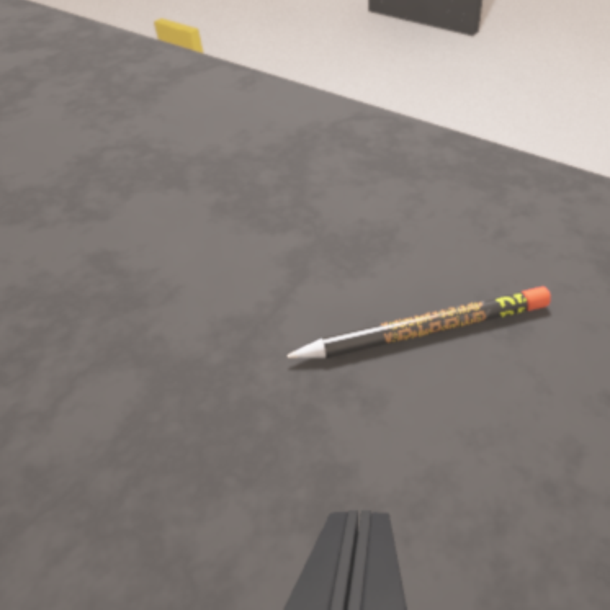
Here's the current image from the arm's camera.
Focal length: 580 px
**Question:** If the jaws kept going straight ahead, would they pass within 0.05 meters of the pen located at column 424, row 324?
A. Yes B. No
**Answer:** A.

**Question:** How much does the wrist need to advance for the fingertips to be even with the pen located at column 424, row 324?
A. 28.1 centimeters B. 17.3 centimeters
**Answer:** B.

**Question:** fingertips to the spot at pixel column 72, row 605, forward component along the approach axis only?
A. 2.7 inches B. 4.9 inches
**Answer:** A.

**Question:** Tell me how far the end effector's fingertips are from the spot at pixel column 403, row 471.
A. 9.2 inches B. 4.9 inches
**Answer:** B.

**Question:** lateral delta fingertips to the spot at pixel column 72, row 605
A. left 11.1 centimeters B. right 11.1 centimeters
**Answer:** A.

